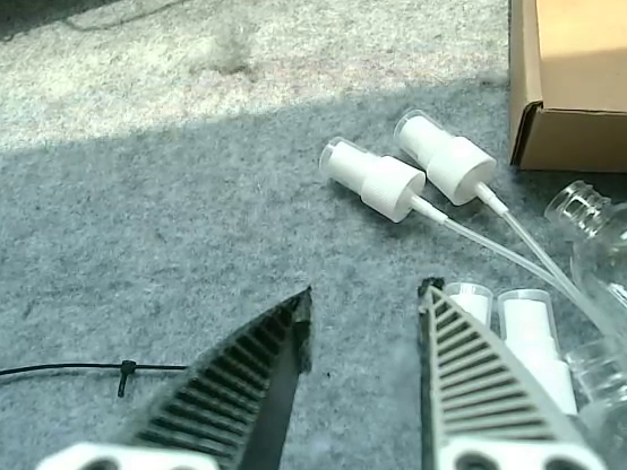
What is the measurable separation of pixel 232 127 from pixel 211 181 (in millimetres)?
31

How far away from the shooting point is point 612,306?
0.181 metres

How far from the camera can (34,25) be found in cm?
31.9

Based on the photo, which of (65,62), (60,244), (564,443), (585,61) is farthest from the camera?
(65,62)

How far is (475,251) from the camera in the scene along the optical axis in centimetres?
20.3

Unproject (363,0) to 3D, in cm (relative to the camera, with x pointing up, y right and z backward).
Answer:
(12.4, 2.7, -27.0)

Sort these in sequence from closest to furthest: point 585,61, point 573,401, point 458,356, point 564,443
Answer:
point 564,443 → point 458,356 → point 573,401 → point 585,61

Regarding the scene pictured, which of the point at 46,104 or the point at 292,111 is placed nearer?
the point at 292,111

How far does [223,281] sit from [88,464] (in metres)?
0.144

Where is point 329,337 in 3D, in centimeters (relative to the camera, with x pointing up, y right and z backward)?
(-4.0, 0.6, -20.1)

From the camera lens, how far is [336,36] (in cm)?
26.4

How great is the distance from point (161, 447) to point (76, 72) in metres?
0.268

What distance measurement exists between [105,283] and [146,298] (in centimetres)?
2.3

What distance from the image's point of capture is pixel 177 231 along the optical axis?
0.237 m

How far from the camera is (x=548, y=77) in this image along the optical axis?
0.737 ft

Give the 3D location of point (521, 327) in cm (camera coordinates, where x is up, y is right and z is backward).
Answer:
(-3.2, 7.1, -17.5)

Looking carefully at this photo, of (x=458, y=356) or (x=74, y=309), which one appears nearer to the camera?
(x=458, y=356)

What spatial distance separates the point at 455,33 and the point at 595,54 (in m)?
0.064

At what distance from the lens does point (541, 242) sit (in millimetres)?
199

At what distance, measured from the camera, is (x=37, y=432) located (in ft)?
0.695

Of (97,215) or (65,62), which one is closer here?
(97,215)

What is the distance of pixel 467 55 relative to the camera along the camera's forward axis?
0.791 ft

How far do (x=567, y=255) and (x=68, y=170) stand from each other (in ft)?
0.779
